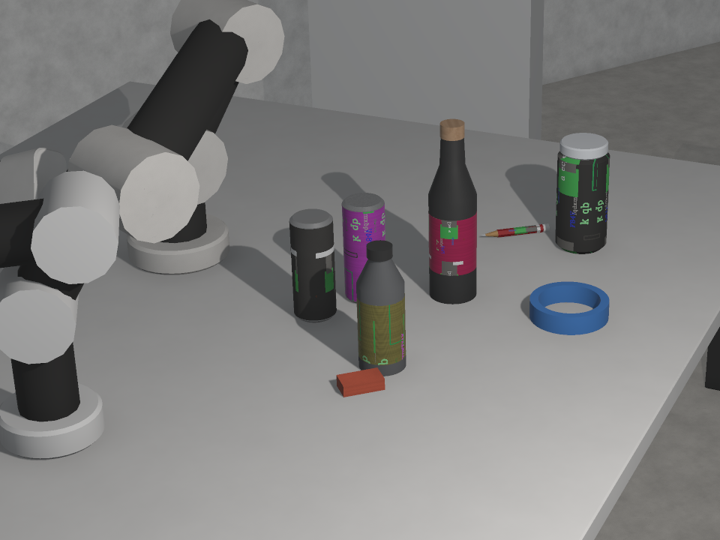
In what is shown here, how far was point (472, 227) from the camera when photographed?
197.8cm

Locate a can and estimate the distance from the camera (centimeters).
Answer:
(313,265), 194.0 centimeters

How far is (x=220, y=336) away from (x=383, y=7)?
1966mm

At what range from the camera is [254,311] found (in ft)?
6.598

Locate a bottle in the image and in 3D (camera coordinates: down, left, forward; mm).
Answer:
[452,221], at (-59, -114, 1963)

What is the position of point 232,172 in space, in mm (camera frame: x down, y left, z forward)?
(-148, 194, 2427)

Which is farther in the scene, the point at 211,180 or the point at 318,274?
the point at 211,180

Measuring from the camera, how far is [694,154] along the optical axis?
4841 millimetres

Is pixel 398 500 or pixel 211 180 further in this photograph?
pixel 211 180

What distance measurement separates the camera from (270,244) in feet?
7.186

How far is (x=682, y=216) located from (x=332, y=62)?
5.903 ft

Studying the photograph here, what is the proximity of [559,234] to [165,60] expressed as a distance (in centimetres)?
271.2

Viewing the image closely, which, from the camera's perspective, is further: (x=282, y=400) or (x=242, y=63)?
(x=242, y=63)

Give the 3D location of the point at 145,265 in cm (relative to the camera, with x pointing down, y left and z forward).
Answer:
(-0.6, 28.4, 211.5)

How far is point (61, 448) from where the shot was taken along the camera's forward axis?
67.28 inches

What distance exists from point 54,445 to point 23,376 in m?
0.080

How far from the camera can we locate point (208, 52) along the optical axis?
1978 millimetres

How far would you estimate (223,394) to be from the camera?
1.829 meters

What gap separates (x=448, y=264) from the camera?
1989 mm
